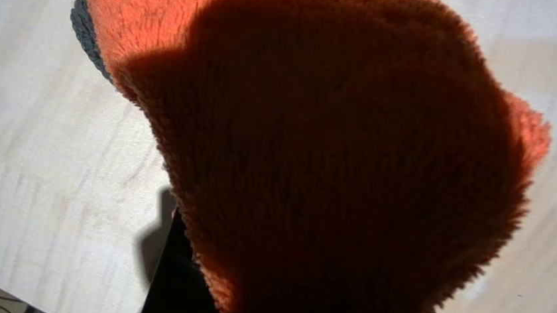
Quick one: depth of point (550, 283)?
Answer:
Approx. 23.9 cm.
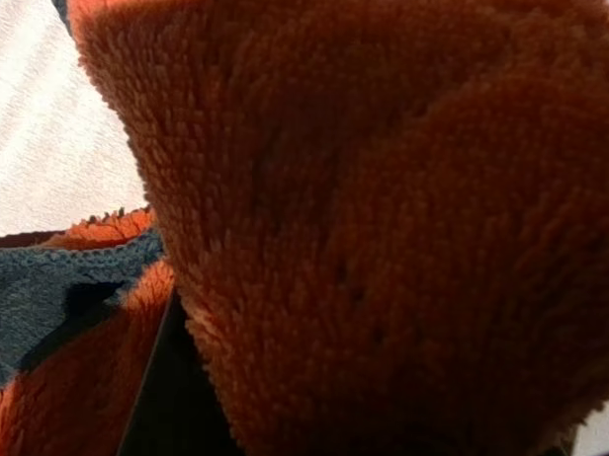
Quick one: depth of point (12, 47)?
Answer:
Approx. 12.9 cm.
